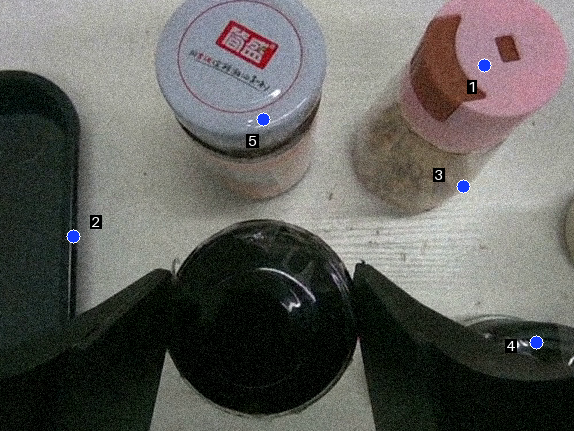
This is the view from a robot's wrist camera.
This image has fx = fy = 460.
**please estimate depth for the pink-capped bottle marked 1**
approximately 14.7 centimeters

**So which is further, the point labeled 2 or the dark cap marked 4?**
the point labeled 2

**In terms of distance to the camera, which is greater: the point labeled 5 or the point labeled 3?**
the point labeled 3

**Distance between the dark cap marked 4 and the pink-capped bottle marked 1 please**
approximately 8.6 centimeters

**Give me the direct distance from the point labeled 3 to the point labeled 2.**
approximately 19.8 centimeters

